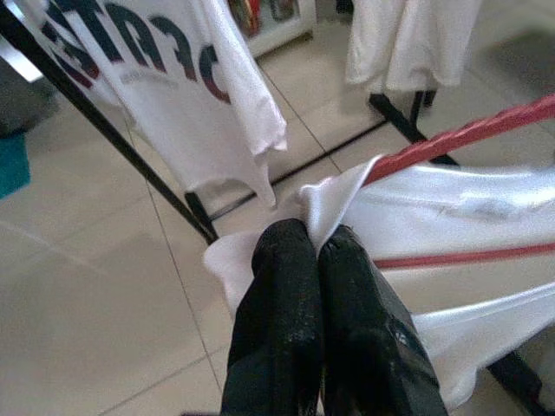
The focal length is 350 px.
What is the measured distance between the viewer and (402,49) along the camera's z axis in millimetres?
736

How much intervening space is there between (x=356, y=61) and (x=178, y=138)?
0.435 m

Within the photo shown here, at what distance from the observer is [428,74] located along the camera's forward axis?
0.806 metres

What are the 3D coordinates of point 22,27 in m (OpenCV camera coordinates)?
(-0.305, -0.215, 0.420)

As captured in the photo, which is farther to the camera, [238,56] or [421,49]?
[421,49]

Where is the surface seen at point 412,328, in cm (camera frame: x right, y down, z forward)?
(2.3, 2.1, 6.1)

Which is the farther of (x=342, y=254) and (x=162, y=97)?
(x=162, y=97)

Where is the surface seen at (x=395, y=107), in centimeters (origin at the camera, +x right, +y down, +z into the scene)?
(34.7, -30.5, 106.3)

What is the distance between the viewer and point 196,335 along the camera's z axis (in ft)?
2.895

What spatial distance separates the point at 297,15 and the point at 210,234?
0.843m

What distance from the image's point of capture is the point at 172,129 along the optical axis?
653mm

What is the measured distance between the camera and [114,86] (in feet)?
1.831

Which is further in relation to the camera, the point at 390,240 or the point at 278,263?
the point at 390,240

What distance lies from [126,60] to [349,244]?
55.8 cm

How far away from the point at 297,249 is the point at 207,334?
875 mm

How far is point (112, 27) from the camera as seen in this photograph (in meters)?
0.472

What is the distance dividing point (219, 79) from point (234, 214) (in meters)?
0.535

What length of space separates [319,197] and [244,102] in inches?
16.87

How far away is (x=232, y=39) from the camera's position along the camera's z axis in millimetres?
417

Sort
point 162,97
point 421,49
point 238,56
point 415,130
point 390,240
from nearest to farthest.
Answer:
point 390,240 → point 238,56 → point 162,97 → point 421,49 → point 415,130

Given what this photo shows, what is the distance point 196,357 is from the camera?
33.91 inches

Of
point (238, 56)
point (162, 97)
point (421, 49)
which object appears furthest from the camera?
point (421, 49)

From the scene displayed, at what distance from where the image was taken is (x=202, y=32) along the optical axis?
42.7 centimetres
